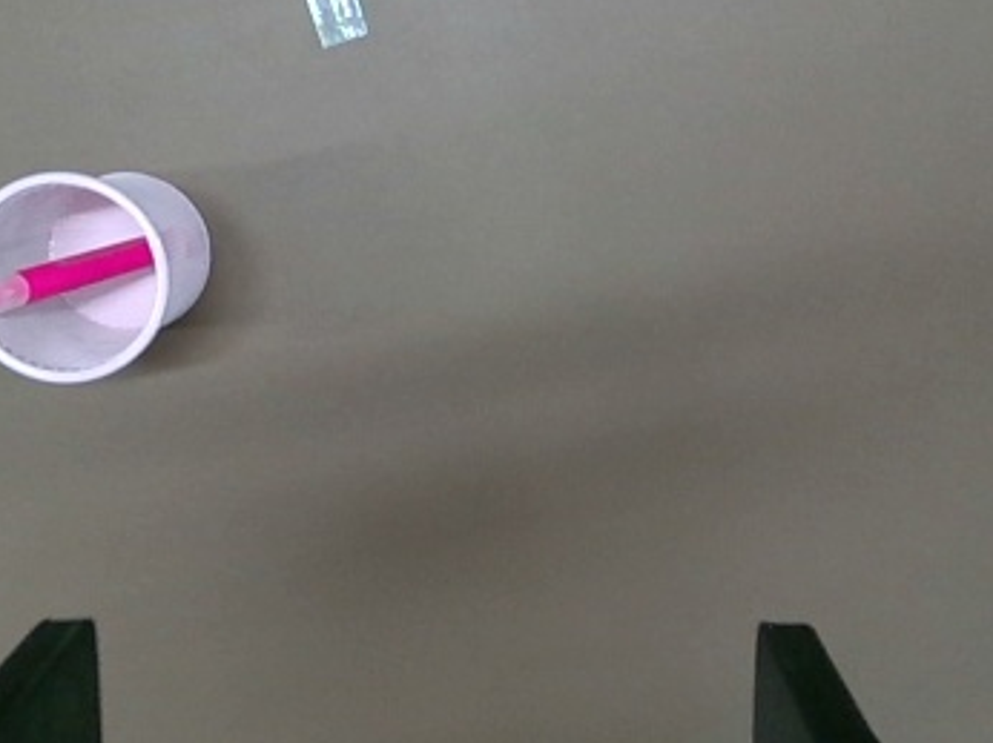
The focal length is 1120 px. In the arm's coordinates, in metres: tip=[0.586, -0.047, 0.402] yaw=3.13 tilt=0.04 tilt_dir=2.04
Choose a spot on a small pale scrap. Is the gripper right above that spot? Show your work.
Small pale scrap: pixel (337, 15)
Going straight down, the gripper lands at: (470, 254)
Offset right in the picture ≈ -0.063 m
Offset up in the picture ≈ 0.121 m
Picture right, in the arm's axes = (cos(yaw), sin(yaw)) = (cos(3.13), sin(3.13)) = (-1.000, 0.012)
Picture up, in the arm's axes = (-sin(yaw), cos(yaw)) = (-0.012, -1.000)
Move = offset right × picture right + offset up × picture up = -0.063 × (-1.000, 0.012) + 0.121 × (-0.012, -1.000) = (0.062, -0.122) m
Target = tip + move = (0.586, -0.047) + (0.062, -0.122) = (0.648, -0.169) m
Distance to move = √(0.062² + (-0.122)²) = 0.137 m
Lined up (within 0.02 m)? 0.137 ≥ 0.02, so no
